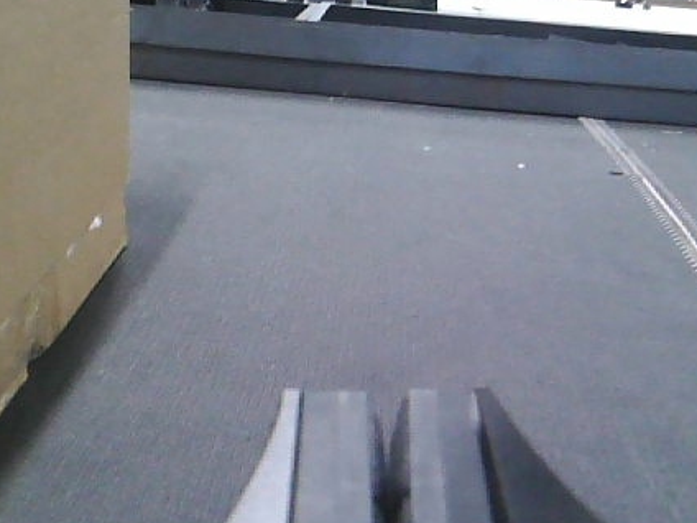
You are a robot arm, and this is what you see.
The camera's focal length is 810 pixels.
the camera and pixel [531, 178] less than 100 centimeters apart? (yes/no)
yes
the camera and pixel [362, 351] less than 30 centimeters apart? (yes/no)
no
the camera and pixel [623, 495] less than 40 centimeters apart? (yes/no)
yes
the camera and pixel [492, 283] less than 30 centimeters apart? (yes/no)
no
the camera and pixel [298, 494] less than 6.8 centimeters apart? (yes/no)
no
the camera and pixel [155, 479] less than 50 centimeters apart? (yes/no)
yes
